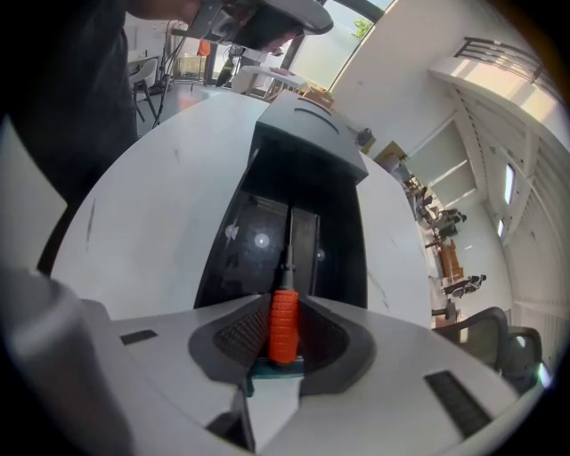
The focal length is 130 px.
The surface at x=331, y=121 — depth?
[A] 57.5 cm [B] 21.0 cm [C] 34.7 cm
=> [B] 21.0 cm
Depth estimate for the surface at x=280, y=311, please.
[A] 9.5 cm [B] 4.9 cm
=> [A] 9.5 cm
depth from camera for the surface at x=313, y=158
[A] 15.3 cm [B] 22.8 cm
=> [A] 15.3 cm
How far from the camera would you say the surface at x=231, y=145 is?
[A] 10.2 cm [B] 19.4 cm [C] 37.1 cm [D] 5.3 cm
=> [B] 19.4 cm
From the camera, how far is the surface at x=285, y=309?
[A] 9.5 cm [B] 16.5 cm
=> [A] 9.5 cm
Figure out whether the surface at x=379, y=177 or the surface at x=162, y=232 is nearer the camera.
[A] the surface at x=162, y=232 [B] the surface at x=379, y=177
=> [A] the surface at x=162, y=232
